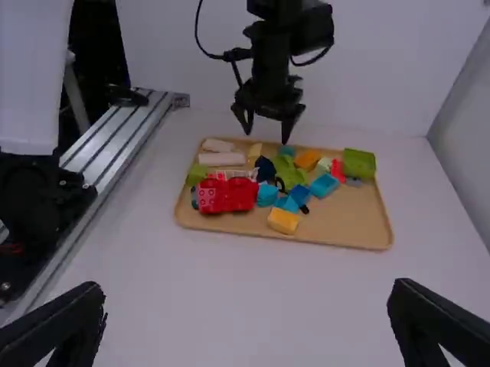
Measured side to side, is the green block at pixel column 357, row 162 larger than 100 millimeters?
nope
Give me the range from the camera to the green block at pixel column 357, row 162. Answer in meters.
0.603 meters
